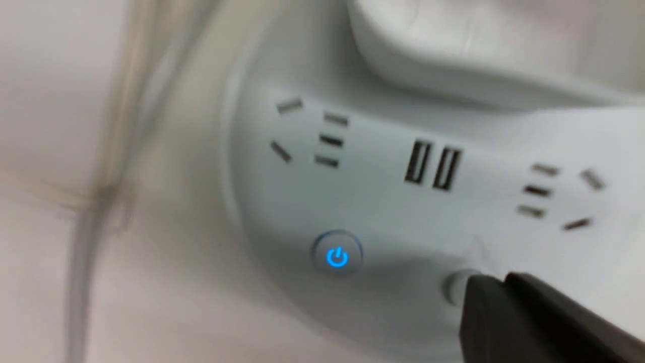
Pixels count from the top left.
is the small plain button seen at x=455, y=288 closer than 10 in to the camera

yes

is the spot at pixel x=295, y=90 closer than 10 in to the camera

yes

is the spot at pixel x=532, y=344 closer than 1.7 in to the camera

no

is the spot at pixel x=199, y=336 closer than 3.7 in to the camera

no

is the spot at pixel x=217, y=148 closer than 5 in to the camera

no

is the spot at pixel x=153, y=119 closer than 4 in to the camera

no

